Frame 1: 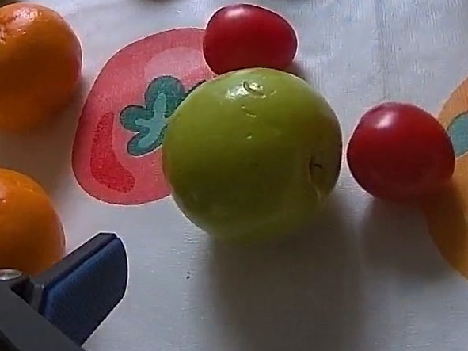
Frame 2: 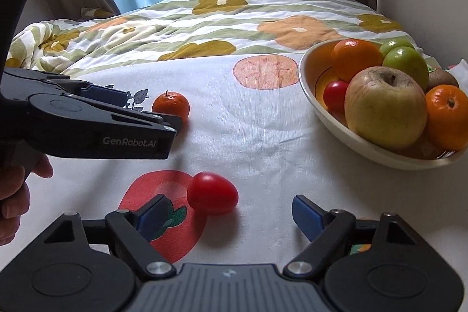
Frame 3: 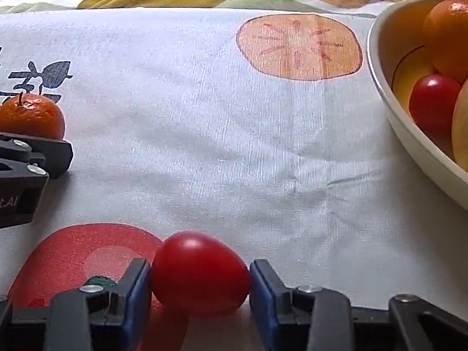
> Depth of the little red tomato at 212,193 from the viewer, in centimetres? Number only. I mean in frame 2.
15.7
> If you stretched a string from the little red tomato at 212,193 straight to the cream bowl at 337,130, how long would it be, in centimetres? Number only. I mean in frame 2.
10.5
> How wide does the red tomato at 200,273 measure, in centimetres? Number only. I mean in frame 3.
3.1
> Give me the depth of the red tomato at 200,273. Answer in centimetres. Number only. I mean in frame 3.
13.1
